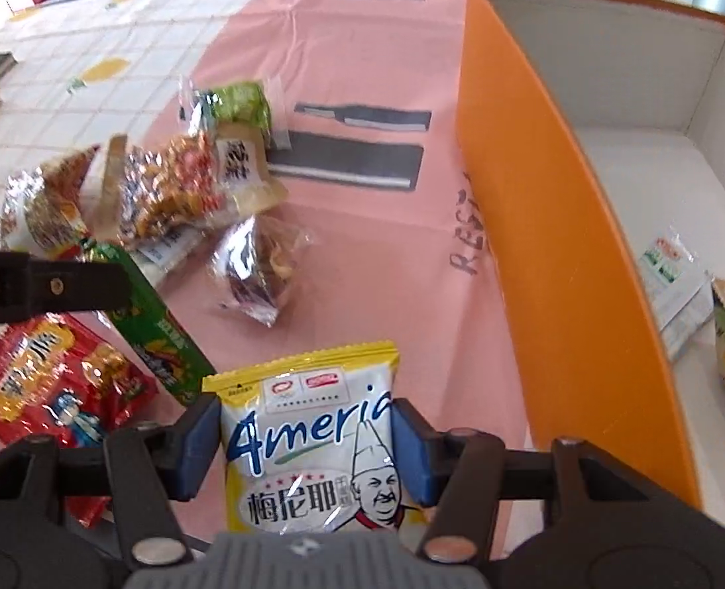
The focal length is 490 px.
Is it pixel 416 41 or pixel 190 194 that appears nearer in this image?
pixel 190 194

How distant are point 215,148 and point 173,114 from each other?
0.111 m

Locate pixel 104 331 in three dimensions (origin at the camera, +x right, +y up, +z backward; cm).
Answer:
(-14.4, -2.1, -25.2)

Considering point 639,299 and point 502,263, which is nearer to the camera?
point 639,299

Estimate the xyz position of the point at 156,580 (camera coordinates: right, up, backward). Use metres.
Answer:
(-0.022, -0.033, -0.046)

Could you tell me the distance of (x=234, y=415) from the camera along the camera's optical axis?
12.7 cm

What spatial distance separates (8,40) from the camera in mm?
484

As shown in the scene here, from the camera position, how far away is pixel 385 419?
0.423 ft

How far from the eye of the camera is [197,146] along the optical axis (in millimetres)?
270

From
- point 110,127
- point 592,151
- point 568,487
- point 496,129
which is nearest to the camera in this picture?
point 568,487

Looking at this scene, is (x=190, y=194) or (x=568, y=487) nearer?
(x=568, y=487)

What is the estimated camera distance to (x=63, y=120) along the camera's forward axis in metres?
0.364

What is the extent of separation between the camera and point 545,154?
7.09 inches

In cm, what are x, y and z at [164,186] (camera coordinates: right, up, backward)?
(-10.9, 6.0, -25.6)

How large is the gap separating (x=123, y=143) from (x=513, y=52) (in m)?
0.236

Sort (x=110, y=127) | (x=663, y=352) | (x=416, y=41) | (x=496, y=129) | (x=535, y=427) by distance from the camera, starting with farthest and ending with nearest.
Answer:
(x=416, y=41) → (x=110, y=127) → (x=496, y=129) → (x=535, y=427) → (x=663, y=352)

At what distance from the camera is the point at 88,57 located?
42.0cm

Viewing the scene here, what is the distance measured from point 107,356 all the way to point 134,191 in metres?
0.102

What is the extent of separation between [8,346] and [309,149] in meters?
0.227

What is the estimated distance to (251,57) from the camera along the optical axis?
386mm

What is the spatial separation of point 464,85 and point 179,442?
0.266 m

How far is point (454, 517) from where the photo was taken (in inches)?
2.56

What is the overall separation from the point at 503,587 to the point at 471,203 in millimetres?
263
